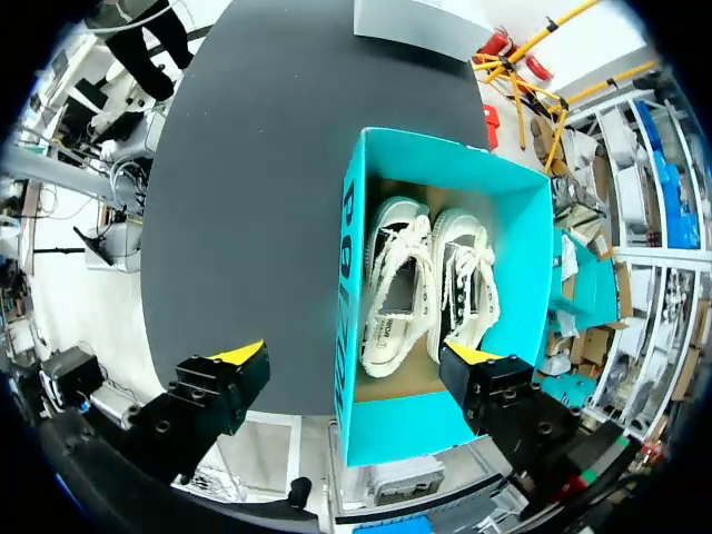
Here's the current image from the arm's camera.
How far back from the lens is the point at <522, 352>? Answer: approximately 28.5 centimeters
Check whether the distance from the camera to the point at <412, 391> is below 18 centimeters. (yes/no) Answer: no
How far is the point at <214, 196> from where the picture was taken? Answer: approximately 31.8 centimeters
At what distance from the camera does the point at <287, 403> appear? Answer: approximately 35.8 centimeters
